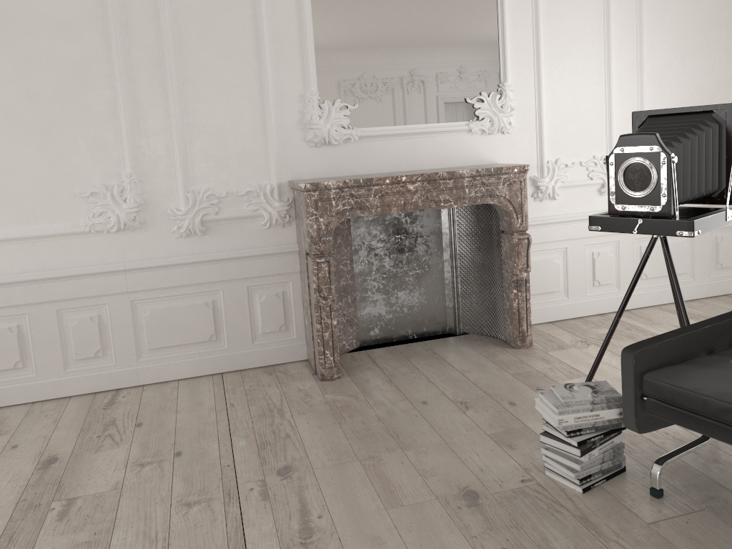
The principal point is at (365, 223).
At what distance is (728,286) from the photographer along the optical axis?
5238 millimetres

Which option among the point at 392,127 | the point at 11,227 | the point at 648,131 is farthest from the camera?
the point at 392,127

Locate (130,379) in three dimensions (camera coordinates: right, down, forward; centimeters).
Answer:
(-151, 100, 405)

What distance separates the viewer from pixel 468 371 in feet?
12.9

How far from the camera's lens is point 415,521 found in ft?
7.96

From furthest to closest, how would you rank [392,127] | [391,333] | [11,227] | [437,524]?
[391,333], [392,127], [11,227], [437,524]

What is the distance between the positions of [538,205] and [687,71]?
1.63 m

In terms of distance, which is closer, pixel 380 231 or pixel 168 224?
pixel 168 224

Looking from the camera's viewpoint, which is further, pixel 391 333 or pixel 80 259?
pixel 391 333

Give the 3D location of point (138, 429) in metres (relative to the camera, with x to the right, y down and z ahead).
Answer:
(-1.24, 1.11, 3.43)

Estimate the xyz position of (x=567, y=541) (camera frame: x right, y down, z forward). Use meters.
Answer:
(0.72, 1.13, 2.25)

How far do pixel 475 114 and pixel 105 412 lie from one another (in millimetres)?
3083

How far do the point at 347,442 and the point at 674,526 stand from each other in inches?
57.4

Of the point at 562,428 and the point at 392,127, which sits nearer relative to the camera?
the point at 562,428

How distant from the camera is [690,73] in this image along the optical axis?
495cm

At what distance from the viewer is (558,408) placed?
2550mm

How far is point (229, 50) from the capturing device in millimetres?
4023

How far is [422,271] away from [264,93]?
1.70 metres

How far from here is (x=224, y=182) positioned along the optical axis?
4.10 m

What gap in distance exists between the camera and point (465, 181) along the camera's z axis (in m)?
4.04

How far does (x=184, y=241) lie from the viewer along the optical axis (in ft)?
13.4

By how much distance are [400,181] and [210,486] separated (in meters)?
2.02

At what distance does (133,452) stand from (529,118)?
3.37m
